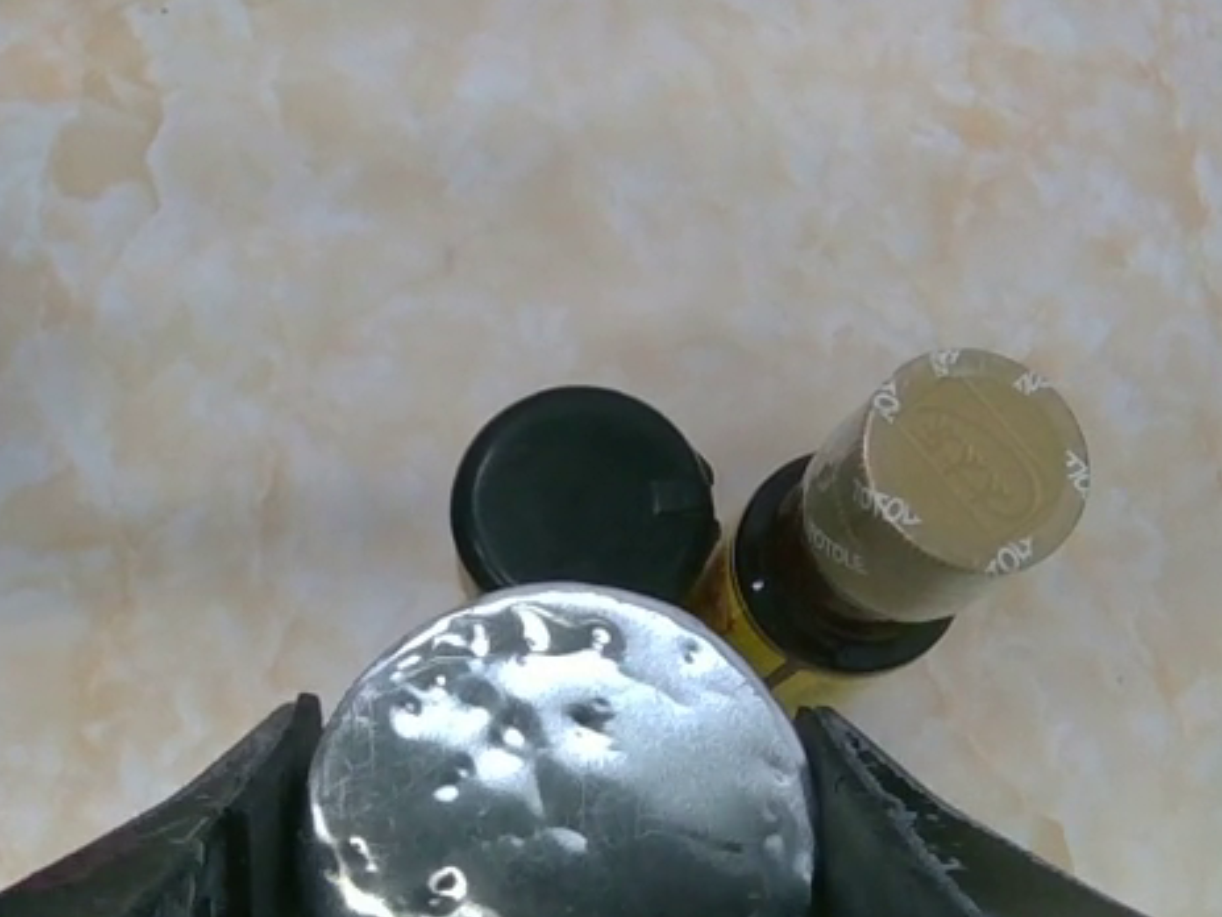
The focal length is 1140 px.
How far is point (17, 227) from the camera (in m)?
0.288
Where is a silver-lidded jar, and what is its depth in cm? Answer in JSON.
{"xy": [557, 855], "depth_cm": 11.4}
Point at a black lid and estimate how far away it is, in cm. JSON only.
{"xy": [580, 480], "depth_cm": 17.5}
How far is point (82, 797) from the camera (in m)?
0.259
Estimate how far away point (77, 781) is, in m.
0.259
